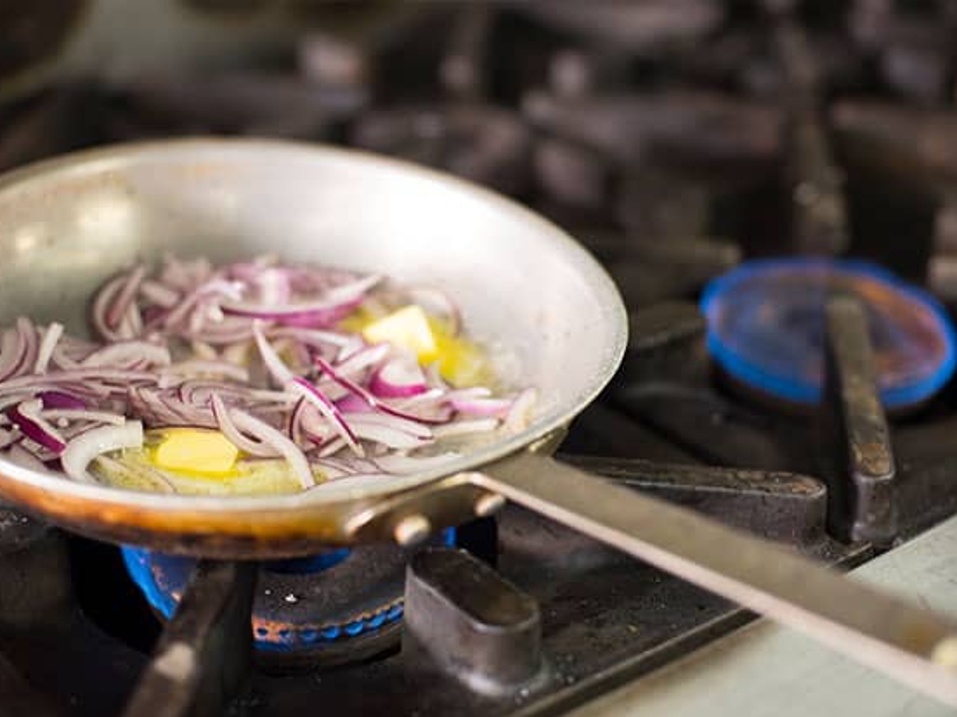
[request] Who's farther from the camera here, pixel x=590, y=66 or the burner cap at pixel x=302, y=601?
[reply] pixel x=590, y=66
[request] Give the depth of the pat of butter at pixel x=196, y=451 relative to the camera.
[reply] 680 mm
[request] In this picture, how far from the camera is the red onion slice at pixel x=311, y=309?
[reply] 772 mm
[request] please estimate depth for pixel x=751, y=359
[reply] 832 mm
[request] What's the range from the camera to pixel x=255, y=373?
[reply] 752 mm
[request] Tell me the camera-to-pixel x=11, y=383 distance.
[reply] 704 mm
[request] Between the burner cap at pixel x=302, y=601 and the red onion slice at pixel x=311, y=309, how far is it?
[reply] 137 mm
